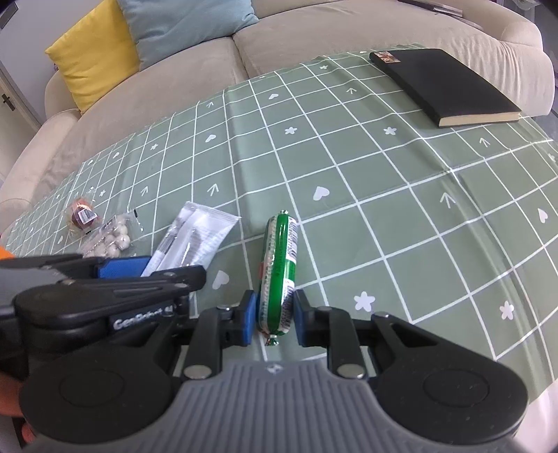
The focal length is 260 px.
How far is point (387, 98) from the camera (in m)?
0.261
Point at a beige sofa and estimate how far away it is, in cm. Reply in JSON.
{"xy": [314, 38], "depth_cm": 42.9}
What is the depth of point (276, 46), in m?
0.445
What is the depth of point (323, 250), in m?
0.184
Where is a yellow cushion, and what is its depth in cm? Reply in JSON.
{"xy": [93, 56], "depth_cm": 63.4}
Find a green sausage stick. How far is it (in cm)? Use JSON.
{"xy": [280, 272], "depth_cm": 14.1}
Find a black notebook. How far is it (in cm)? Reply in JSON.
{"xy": [443, 83], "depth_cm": 23.7}
